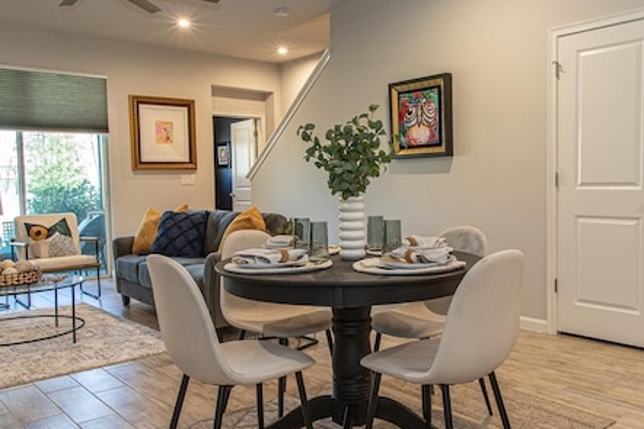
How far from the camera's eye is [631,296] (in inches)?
131

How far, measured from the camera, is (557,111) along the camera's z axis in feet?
11.9

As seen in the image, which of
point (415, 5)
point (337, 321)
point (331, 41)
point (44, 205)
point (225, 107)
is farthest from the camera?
point (225, 107)

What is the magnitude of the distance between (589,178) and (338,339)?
2133 mm

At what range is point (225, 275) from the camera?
2.14 meters

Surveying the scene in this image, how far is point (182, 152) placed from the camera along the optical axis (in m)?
7.18

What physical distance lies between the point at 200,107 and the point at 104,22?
5.40 ft

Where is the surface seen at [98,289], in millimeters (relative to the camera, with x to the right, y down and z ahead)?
(-2188, 740, 5801)

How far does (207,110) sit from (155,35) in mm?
1188

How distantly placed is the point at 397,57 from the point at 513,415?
3143 millimetres

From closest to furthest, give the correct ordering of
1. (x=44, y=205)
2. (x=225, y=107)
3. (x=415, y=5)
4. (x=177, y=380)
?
(x=177, y=380) < (x=415, y=5) < (x=44, y=205) < (x=225, y=107)

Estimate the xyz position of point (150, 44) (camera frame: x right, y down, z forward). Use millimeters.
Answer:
(-1989, -1985, 6879)

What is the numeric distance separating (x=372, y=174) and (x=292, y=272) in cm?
52

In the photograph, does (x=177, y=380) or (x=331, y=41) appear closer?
(x=177, y=380)

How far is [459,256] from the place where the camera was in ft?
8.00

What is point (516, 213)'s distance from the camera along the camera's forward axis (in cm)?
391

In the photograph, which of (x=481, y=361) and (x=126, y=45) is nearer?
(x=481, y=361)

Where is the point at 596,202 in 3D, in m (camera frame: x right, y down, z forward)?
(1.73, -0.08, 3.47)

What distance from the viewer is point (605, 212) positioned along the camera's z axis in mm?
3433

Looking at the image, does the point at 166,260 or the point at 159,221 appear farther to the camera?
the point at 159,221

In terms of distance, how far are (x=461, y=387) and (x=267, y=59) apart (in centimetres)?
593

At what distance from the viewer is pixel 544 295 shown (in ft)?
12.5

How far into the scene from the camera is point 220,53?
24.3 ft
